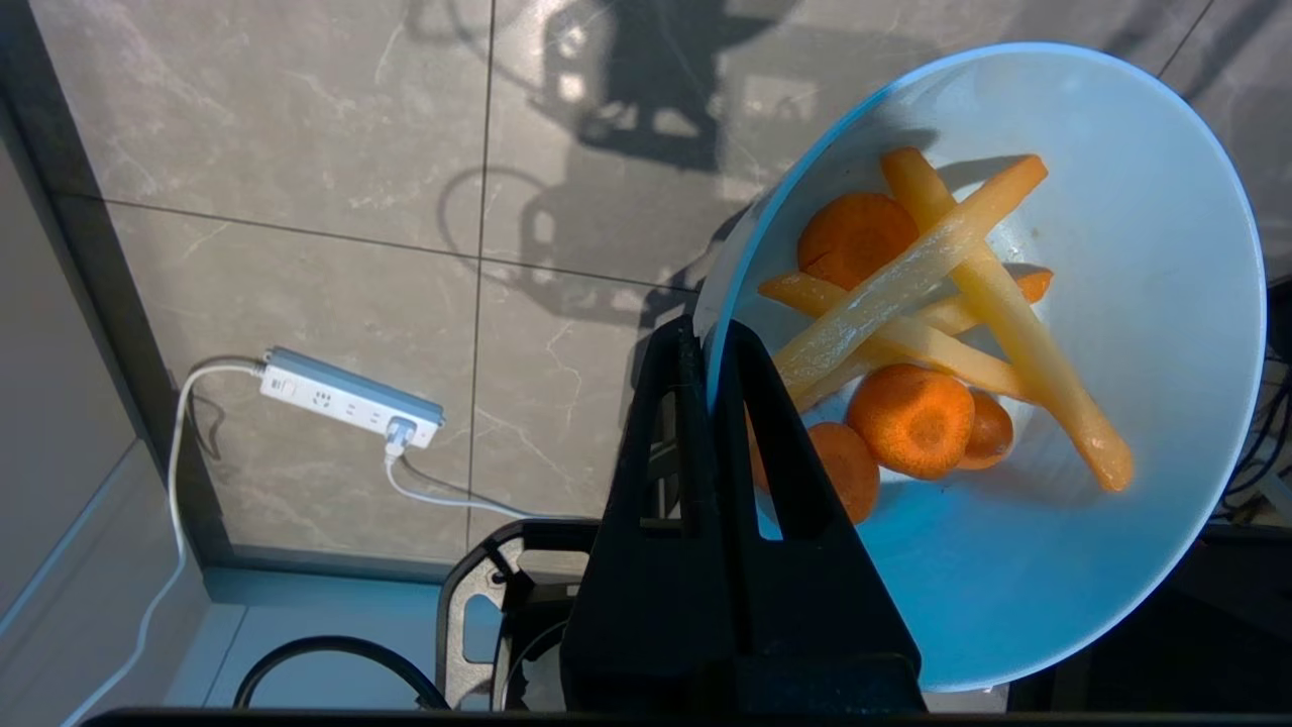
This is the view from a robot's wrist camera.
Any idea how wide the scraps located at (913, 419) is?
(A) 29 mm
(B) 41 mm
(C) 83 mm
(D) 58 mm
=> A
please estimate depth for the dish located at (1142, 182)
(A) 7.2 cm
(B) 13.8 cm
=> B
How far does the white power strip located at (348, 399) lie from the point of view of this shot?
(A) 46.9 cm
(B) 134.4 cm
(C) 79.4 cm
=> C
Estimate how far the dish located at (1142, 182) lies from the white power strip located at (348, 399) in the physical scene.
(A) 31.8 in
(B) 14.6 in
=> A
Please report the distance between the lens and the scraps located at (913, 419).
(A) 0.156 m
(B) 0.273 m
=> A
